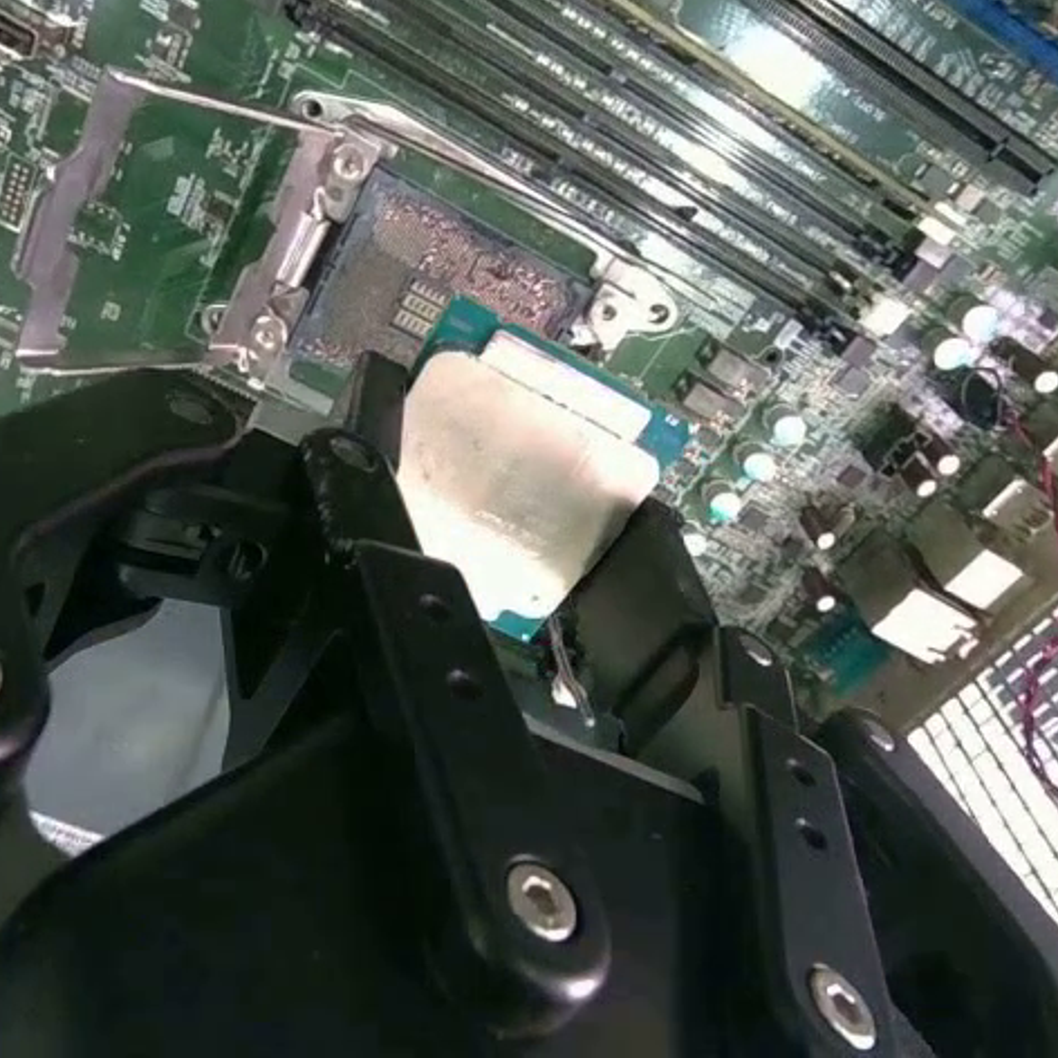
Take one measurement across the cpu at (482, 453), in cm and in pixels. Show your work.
True size ≈ 4.3 cm
Opposite edges: (403, 400), (612, 539)
Size in pixels = √((612 − 403)² + (539 − 400)²) = 251 px
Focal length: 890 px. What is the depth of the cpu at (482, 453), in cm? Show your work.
Distance from the camera = focal length × true size ÷ size in pixels = 890 × 4.3 ÷ 251 = 15.2 cm
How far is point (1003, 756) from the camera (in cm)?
21.5
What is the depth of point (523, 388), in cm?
13.8
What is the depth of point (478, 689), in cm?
8.2
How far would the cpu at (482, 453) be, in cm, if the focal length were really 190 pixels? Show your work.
Distance from the camera = focal length × true size ÷ size in pixels = 190 × 4.3 ÷ 251 = 3.3 cm
